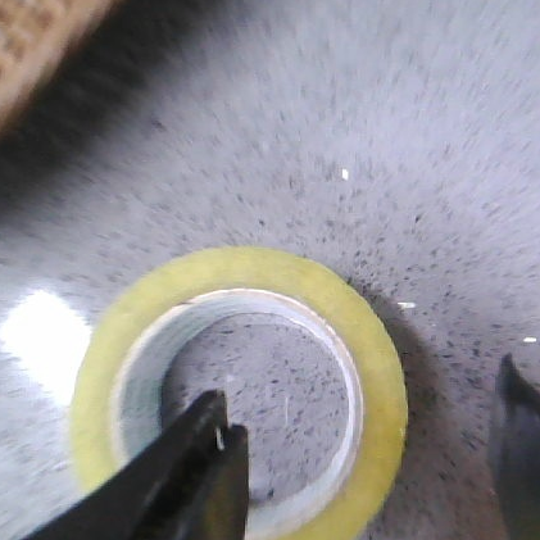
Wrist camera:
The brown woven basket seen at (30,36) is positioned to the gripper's left.
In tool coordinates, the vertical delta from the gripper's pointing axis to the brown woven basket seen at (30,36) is 6.6 cm up.
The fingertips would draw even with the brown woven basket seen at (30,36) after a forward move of 11.8 cm.
